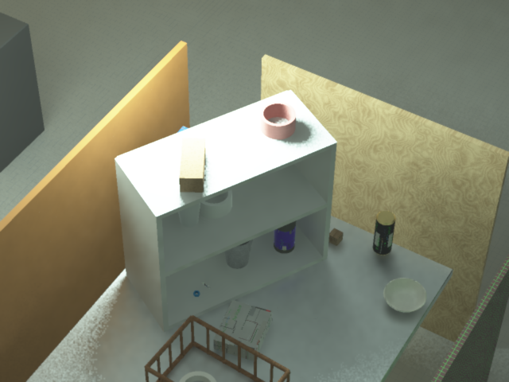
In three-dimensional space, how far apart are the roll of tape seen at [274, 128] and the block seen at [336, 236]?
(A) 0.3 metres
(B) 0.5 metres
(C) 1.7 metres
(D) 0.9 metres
B
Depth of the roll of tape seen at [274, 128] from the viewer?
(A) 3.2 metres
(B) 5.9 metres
A
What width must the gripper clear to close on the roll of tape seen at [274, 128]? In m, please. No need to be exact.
0.1 metres.
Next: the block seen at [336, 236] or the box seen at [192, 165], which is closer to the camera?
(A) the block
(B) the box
B
